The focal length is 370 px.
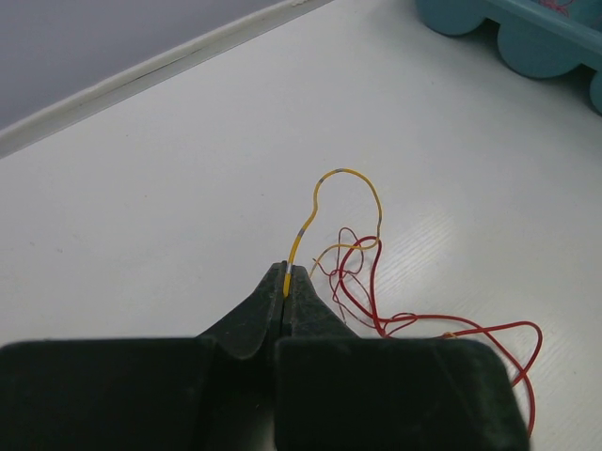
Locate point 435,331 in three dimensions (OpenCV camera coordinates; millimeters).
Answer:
(120, 92, 335)

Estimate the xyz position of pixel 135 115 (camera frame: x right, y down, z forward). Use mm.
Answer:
(-195, -134, 424)

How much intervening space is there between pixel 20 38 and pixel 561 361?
60.0cm

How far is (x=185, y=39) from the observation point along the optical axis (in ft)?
1.558

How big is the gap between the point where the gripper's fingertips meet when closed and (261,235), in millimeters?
222

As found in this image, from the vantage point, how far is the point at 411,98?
1.476 feet

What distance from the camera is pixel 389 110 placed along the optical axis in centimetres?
44.1

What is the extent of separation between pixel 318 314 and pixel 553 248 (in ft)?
1.241

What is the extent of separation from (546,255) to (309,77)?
1.094ft

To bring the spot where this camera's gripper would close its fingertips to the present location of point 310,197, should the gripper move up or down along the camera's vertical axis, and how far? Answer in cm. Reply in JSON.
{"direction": "up", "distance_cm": 5.1}

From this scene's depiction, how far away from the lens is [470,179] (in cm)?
40.4

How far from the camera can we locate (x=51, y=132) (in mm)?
419

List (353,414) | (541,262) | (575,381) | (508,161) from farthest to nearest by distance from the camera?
(508,161) > (541,262) > (575,381) > (353,414)

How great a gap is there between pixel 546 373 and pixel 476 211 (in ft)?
0.538

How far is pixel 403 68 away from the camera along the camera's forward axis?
1.543ft

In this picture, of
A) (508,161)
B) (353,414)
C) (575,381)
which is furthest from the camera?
(508,161)

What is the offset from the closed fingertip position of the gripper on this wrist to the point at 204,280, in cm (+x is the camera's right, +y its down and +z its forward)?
(-8.8, 3.1, 19.8)

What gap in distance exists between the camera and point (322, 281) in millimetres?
351

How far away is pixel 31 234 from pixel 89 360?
41.2cm

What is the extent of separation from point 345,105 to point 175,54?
0.752 ft

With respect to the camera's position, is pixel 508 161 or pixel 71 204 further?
pixel 508 161

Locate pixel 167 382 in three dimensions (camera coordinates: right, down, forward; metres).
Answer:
(-0.012, 0.013, 0.032)

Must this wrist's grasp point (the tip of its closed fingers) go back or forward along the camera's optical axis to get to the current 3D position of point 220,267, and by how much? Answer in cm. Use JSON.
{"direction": "forward", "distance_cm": 20.4}

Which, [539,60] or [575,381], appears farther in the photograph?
[539,60]

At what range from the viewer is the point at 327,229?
0.373 meters

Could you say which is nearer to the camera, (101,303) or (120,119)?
(101,303)

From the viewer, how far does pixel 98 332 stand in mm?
325
